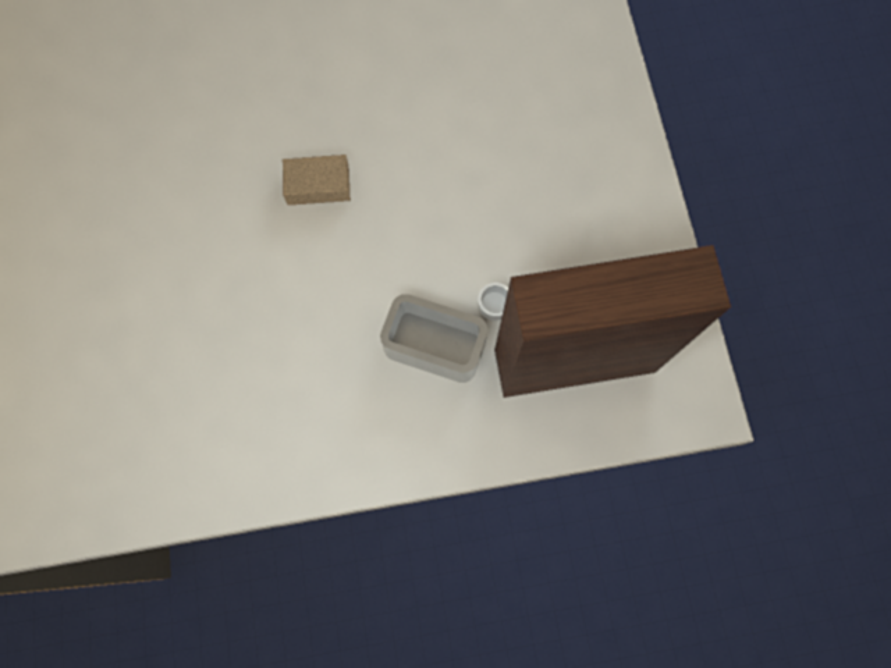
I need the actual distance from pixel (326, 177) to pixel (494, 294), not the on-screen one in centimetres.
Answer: 25
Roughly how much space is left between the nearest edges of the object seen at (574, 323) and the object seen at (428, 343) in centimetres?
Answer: 1
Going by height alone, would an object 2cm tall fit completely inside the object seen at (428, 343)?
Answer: Yes
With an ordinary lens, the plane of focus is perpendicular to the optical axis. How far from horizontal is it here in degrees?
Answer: 16
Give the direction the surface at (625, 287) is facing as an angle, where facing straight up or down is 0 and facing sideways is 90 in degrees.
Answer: 0
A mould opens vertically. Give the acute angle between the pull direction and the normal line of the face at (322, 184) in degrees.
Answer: 1
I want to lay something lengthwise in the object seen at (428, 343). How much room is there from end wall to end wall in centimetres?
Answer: 9
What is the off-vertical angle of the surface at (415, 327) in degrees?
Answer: 90
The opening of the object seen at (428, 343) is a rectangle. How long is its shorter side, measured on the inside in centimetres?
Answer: 5
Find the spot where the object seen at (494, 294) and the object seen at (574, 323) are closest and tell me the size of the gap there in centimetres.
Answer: 3
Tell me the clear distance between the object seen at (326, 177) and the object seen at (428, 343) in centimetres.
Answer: 15
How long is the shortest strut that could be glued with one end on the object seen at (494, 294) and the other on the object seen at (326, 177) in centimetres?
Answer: 20
